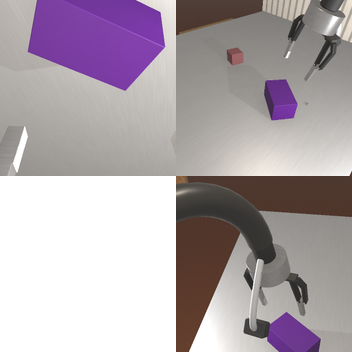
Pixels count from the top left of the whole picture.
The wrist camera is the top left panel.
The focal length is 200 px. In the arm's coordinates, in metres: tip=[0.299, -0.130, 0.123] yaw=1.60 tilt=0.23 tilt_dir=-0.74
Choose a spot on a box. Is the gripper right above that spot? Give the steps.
Box: at (98, 37)
Spot straight below the gripper: (113, 37)
Offset right in the picture ≈ -0.015 m
Offset up in the picture ≈ -0.002 m
Picture right, in the arm's axes = (cos(yaw), sin(yaw)) = (cos(1.60), sin(1.60)) = (-0.029, 1.000)
Picture up, in the arm's axes = (-sin(yaw), cos(yaw)) = (-1.000, -0.029)
Move = offset right × picture right + offset up × picture up = -0.015 × (-0.029, 1.000) + (-0.002) × (-1.000, -0.029) = (0.002, -0.015) m
Target = tip + move = (0.299, -0.130) + (0.002, -0.015) = (0.301, -0.145) m
Distance to move = √(0.002² + (-0.015)²) = 0.015 m
Lined up (within 0.02 m)? 0.015 < 0.02, so yes
